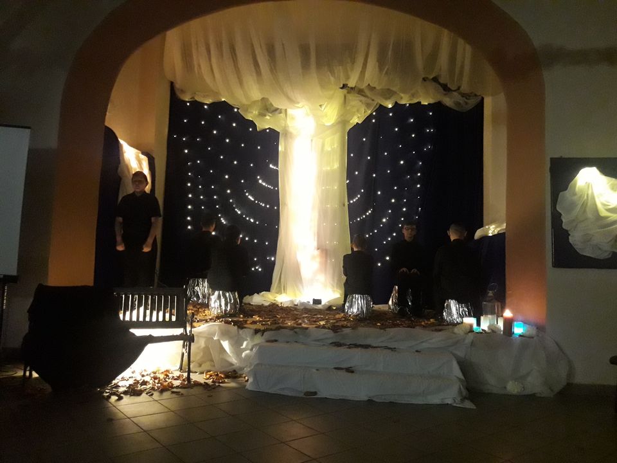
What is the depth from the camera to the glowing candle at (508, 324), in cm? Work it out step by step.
Opposite edges: (508, 309), (507, 336)
True size parallel to the image plane ≈ 24.7 cm
Size in the image = √((508 − 507)² + (336 − 309)²) = 27 px
Focal length ≈ 500 px
Depth = focal length × true size / size in the image = 500 × 24.7 / 27 = 457.4 cm
